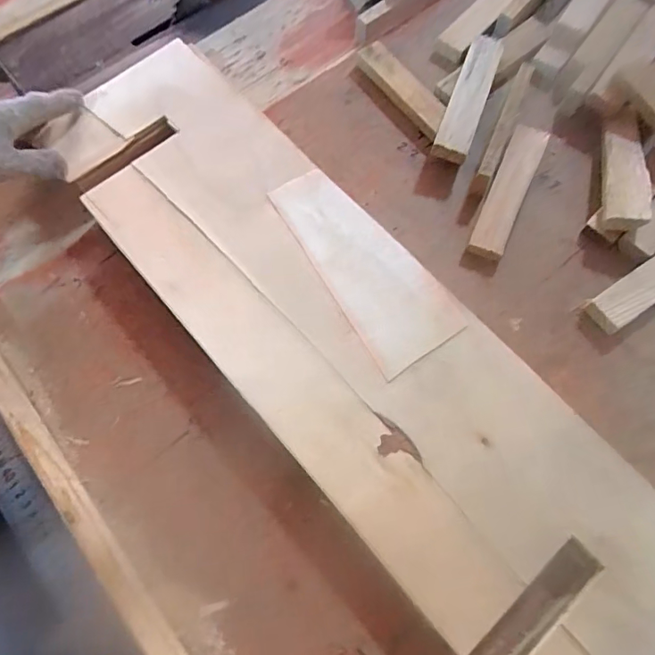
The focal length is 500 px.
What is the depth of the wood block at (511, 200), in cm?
51.7
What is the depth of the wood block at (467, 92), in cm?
53.5
